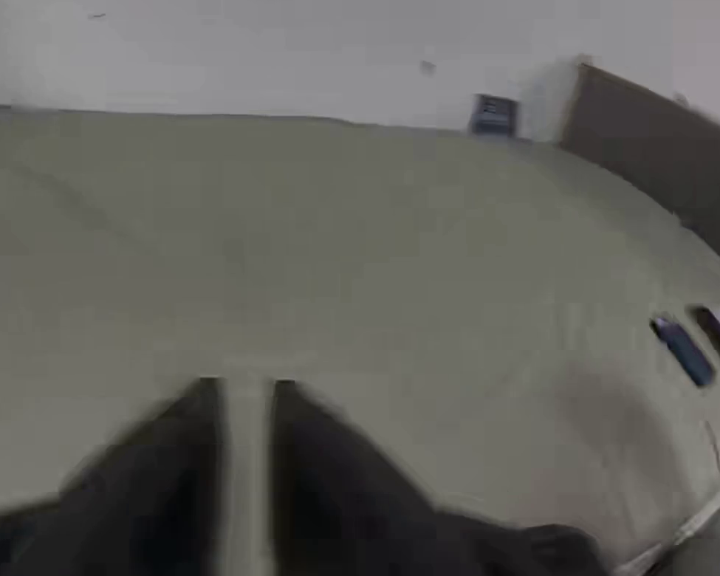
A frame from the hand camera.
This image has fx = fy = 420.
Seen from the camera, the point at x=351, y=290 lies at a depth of 0.522 metres.
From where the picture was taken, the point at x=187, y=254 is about 0.497 metres away.
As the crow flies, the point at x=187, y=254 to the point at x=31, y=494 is 0.343 metres.
